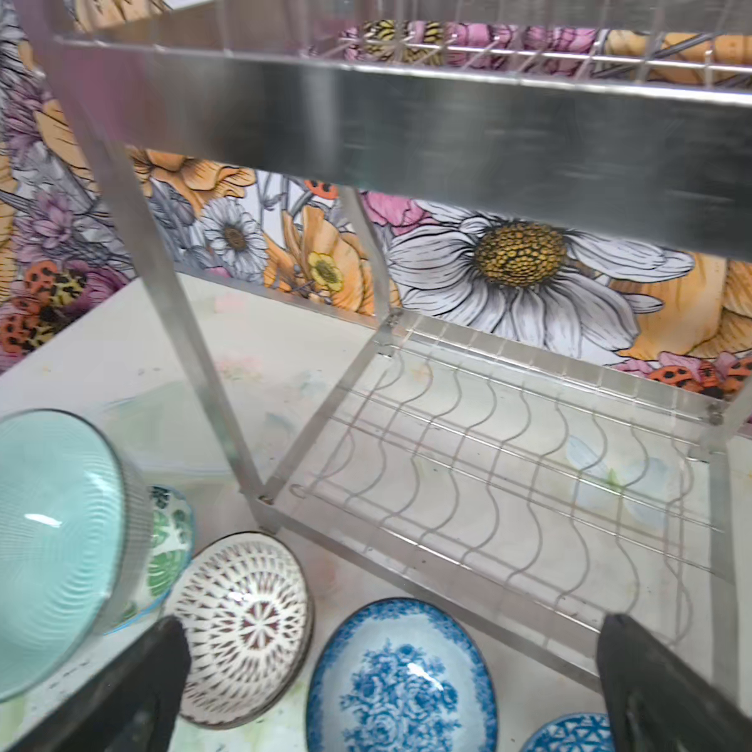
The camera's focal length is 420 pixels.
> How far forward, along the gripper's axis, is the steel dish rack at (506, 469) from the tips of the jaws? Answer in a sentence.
Along where the gripper points, the separation between its tips and the steel dish rack at (506, 469) is 12.1 in.
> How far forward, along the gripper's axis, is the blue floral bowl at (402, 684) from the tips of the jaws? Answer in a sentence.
Along where the gripper points, the separation between its tips and the blue floral bowl at (402, 684) is 4.8 in.
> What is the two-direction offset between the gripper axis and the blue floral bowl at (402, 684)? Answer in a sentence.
To line the gripper up with the blue floral bowl at (402, 684) in its own frame, it should move 0.4 in to the right and 8.7 in down.
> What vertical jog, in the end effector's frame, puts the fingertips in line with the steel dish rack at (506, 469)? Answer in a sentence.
The TCP, moving up or down in gripper coordinates to center on the steel dish rack at (506, 469), needs to go 7.1 in down.
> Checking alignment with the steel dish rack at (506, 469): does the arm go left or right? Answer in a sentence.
In this image, the steel dish rack at (506, 469) sits on the gripper's right.
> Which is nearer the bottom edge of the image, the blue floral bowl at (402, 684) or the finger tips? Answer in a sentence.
The blue floral bowl at (402, 684) is nearer the bottom of the image than the finger tips.
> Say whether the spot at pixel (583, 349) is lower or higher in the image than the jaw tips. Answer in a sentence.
The spot at pixel (583, 349) is higher in the image.
